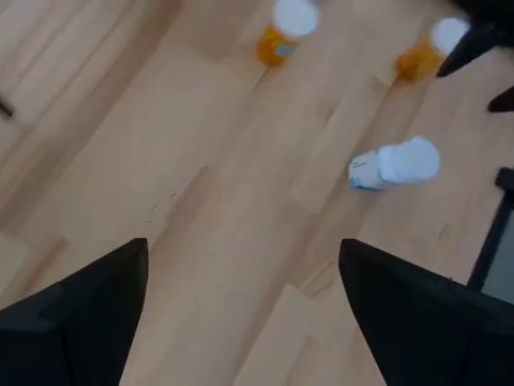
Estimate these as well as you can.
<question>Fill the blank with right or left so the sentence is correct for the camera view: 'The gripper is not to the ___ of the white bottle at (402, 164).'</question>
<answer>Right.</answer>
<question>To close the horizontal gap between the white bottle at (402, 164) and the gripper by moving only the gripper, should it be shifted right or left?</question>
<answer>Right.</answer>
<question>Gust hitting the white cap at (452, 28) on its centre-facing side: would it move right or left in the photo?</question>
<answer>Right.</answer>
